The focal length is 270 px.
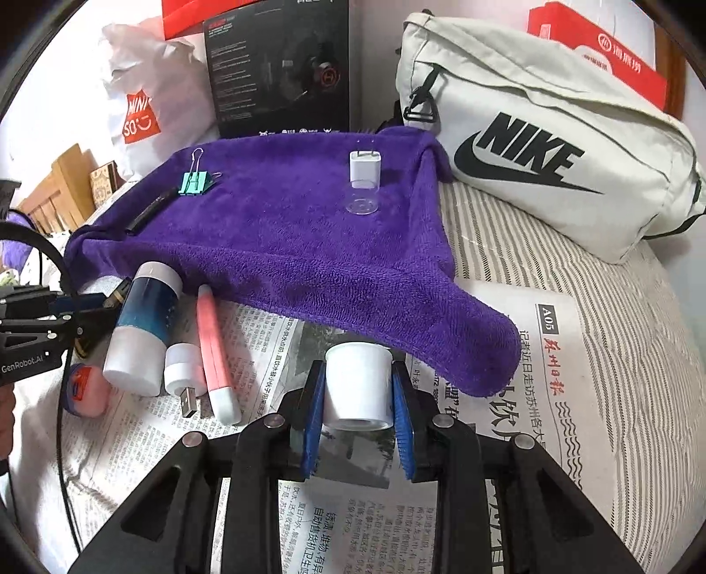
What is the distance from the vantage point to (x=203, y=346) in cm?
11.8

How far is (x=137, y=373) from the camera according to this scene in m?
0.092

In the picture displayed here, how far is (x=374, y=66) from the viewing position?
11.68 inches

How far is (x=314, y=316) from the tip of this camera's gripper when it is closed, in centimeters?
3.8

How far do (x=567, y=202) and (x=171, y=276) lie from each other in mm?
306

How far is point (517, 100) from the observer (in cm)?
15.7

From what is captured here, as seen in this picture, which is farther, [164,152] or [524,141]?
[164,152]

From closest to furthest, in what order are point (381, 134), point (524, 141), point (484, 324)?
point (484, 324), point (524, 141), point (381, 134)

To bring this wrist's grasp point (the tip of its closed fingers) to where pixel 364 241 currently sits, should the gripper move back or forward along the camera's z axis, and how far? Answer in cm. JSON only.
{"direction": "forward", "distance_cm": 5.3}

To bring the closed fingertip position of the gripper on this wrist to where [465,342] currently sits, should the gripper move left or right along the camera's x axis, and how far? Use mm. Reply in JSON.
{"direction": "right", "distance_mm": 45}

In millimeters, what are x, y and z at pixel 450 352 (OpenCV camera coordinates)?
(41, 23, 114)

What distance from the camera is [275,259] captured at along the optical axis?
122mm

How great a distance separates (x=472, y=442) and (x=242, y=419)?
0.100 meters

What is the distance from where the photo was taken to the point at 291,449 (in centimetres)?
6.9

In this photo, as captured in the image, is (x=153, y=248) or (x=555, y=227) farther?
(x=555, y=227)

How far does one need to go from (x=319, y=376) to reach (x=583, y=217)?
0.251 m

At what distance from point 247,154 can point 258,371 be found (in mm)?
271

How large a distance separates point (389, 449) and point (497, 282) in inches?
4.97

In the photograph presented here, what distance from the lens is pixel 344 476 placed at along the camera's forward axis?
0.097 metres

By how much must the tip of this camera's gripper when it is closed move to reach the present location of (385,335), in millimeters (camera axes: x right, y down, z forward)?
(12, -19, 2)

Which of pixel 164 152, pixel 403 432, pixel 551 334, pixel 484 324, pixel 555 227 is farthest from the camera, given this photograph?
pixel 164 152

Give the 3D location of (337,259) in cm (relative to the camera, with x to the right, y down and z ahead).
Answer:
(-1.4, -2.6, 17.1)

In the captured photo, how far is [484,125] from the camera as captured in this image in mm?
184

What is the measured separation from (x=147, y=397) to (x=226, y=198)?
0.641 feet

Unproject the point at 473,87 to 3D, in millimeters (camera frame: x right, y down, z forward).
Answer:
(104, -193, 173)

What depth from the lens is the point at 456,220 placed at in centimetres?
21.1

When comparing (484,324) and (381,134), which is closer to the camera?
(484,324)
